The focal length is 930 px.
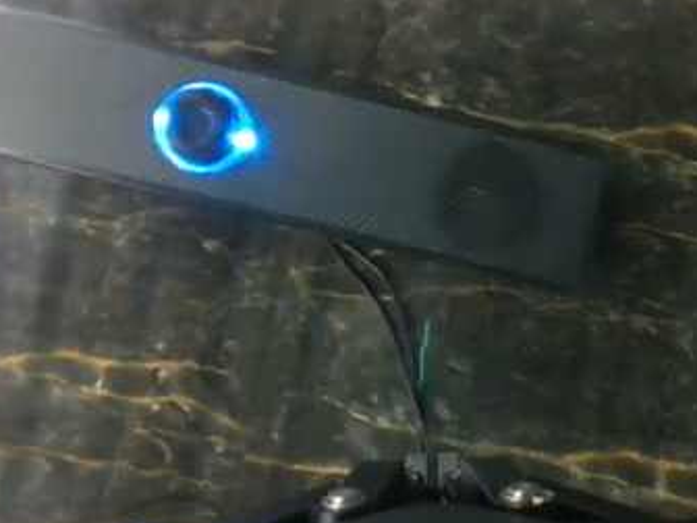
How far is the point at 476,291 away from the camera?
39.1cm

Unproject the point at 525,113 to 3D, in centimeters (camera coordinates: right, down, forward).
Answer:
(7.3, -6.2, 38.2)

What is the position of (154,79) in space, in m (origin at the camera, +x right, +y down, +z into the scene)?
(-0.070, -0.066, 0.347)

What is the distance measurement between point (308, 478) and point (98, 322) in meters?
0.110

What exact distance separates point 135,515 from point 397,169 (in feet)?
0.641

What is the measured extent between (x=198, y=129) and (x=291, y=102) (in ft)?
0.114

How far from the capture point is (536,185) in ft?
1.089

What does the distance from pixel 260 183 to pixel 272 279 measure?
0.225 feet

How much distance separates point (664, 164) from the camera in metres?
0.376

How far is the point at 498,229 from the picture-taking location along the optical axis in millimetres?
334

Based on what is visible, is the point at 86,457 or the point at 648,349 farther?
the point at 86,457

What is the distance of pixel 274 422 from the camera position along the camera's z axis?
0.408 metres

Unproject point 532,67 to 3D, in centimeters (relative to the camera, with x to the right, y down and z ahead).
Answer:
(7.6, -8.0, 38.0)

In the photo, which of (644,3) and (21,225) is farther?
(21,225)

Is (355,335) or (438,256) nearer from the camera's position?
(438,256)

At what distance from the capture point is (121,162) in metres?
0.350

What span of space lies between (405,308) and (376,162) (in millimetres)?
81

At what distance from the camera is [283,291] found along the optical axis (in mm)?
401

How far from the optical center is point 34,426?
421 millimetres

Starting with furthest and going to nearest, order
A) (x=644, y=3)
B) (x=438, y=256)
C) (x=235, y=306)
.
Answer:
(x=235, y=306) → (x=644, y=3) → (x=438, y=256)

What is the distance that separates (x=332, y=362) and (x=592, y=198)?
135mm

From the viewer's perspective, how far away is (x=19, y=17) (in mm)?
352

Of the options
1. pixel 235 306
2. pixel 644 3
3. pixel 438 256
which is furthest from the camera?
pixel 235 306
